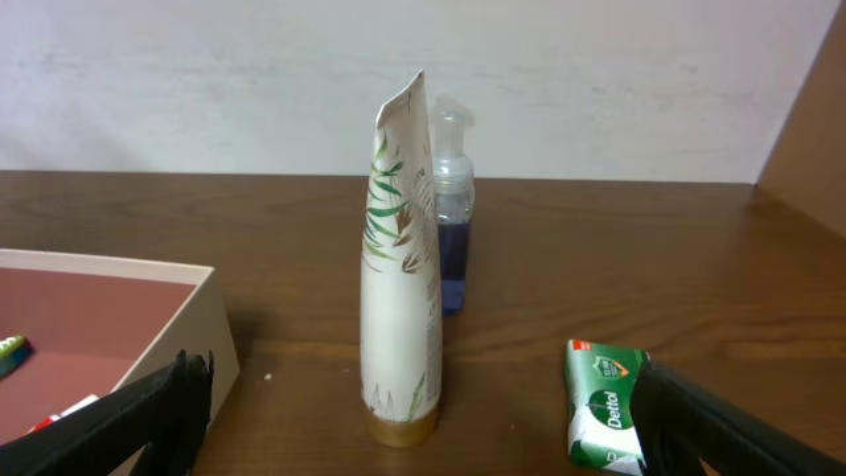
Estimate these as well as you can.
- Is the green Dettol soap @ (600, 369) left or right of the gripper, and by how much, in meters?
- Something like 0.121m to the right.
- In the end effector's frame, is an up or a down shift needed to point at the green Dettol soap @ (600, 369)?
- Move down.
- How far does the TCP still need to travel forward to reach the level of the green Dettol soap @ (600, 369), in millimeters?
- Something like 153mm.
